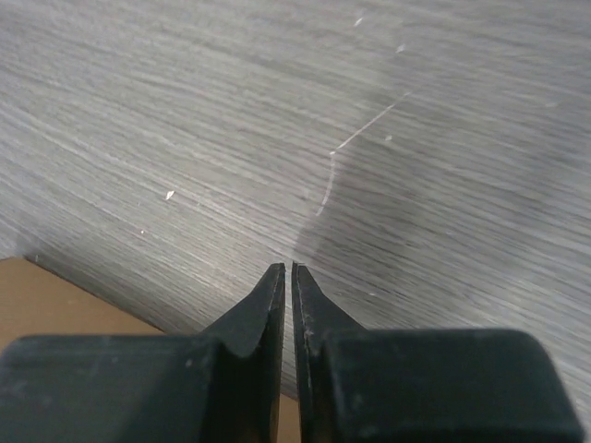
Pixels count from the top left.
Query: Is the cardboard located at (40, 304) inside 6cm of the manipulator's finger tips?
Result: no
